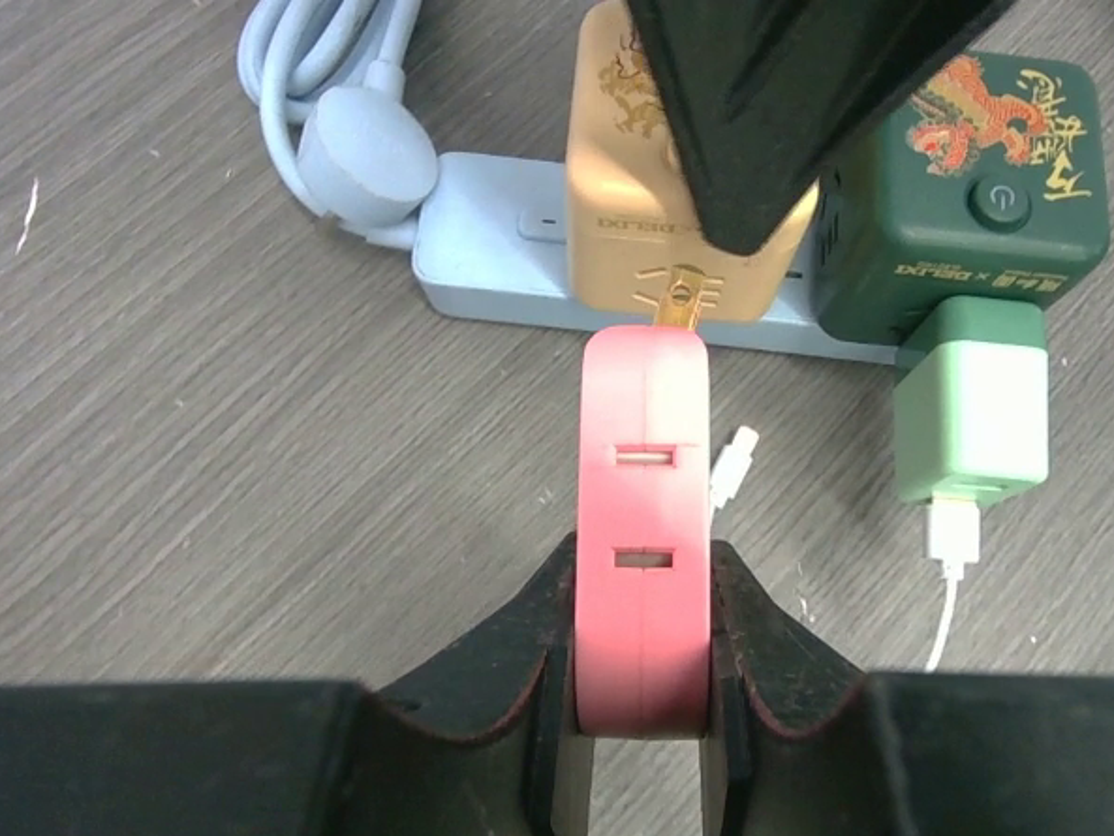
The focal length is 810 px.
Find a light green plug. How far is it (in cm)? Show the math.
Location: (975, 361)
Opposite edges: (971, 297), (971, 500)
Span in the image = 500 − 297 = 203 px
Real span ≈ 4.9 cm
Distance from the camera = focal length × real span ÷ span in the image = 810 × 4.9 ÷ 203 = 19.6 cm
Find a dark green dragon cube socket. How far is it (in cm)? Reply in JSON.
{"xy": [964, 198], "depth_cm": 18.2}
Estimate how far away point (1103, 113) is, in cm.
29.3
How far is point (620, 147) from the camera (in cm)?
17.7
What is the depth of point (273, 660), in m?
0.230
